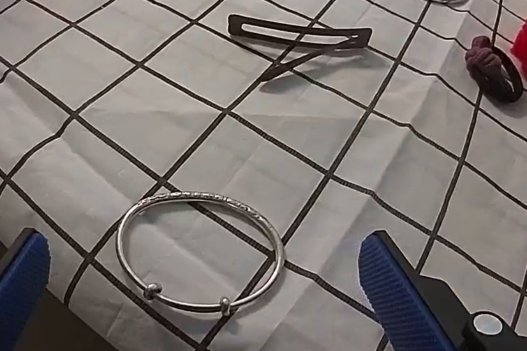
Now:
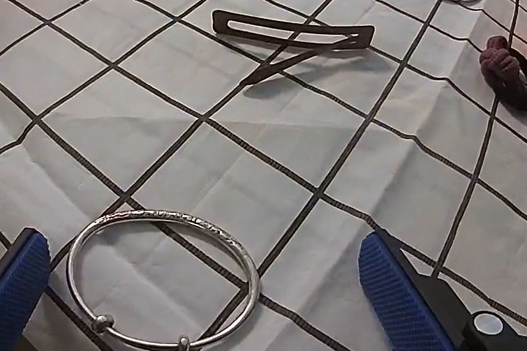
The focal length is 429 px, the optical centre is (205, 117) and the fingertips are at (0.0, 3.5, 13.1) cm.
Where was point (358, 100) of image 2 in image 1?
[359, 94]
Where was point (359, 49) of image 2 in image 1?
[358, 48]
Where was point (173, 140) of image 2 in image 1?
[201, 131]
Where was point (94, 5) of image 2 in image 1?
[116, 9]
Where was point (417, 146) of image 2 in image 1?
[412, 133]
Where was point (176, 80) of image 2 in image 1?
[199, 78]
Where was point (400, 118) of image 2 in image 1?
[396, 109]
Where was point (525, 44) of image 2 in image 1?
[507, 42]
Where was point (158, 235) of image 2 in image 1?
[194, 213]
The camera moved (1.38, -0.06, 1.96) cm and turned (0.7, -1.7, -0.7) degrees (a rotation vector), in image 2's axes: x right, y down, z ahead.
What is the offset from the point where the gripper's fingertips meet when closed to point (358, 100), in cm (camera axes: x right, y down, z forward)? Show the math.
Match in image 1: (359, 94)
Lens distortion: small
Corrected for the turn = (359, 94) rotated by (-0.7, 1.7, 0.7) degrees = (374, 101)
Shift in x = 374 - 358 = 16 px
Pixels from centre = 374 - 205 = 169 px
Depth = (focal length × move right - pixels from centre × move ahead) / shift = (429 × 1.38 - 169 × 1.96) / 16 = (592.02 - 331.24) / 16 = 260.78 / 16 = 16.3 cm
Right of the camera ≈ 6.1 cm
Down from the camera ≈ -0.7 cm
Offset = (right, down, depth) - fingertips = (6.1, -0.7, 16.3) - (0.0, 3.5, 13.1) = (6.1, -4.2, 3.2) cm
If I closed now, would that point be between the fingertips? no
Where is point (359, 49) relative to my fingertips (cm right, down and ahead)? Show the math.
Match in image 1: (358, 48)
Lens distortion: too large to triangulate
Depth by eye ≈ 17.3 cm
Right of the camera ≈ 6.6 cm
Down from the camera ≈ -2.9 cm
Offset = (right, down, depth) - fingertips = (6.6, -2.9, 17.3) - (0.0, 3.5, 13.1) = (6.6, -6.4, 4.2) cm
If I closed now, would that point be between the fingertips? no
